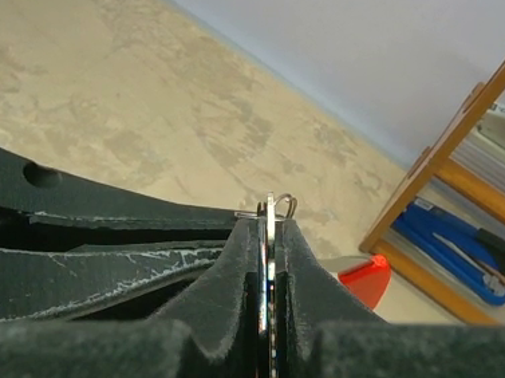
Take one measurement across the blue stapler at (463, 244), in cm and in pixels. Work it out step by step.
Actual size: about 5.6 cm
Endpoints: (445, 268), (477, 228)
Size in pixels = sqrt((477 - 445)^2 + (268 - 228)^2) = 51 px
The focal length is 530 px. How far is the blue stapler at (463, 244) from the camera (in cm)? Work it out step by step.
Depth = focal length * actual size / size in pixels = 530 * 5.6 / 51 = 58.2 cm
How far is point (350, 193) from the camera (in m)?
0.626
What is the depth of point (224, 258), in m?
0.111
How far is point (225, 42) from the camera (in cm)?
73.8
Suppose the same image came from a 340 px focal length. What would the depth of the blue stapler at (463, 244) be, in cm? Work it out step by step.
Depth = focal length * actual size / size in pixels = 340 * 5.6 / 51 = 37.3 cm
